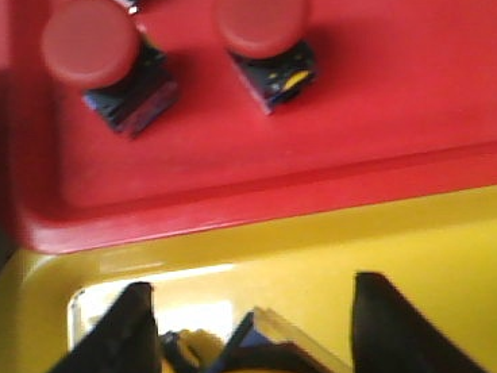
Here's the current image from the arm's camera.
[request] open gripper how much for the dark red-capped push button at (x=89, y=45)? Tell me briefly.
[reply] 37 mm or so.
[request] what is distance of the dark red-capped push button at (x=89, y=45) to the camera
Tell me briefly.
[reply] 256 mm, roughly.
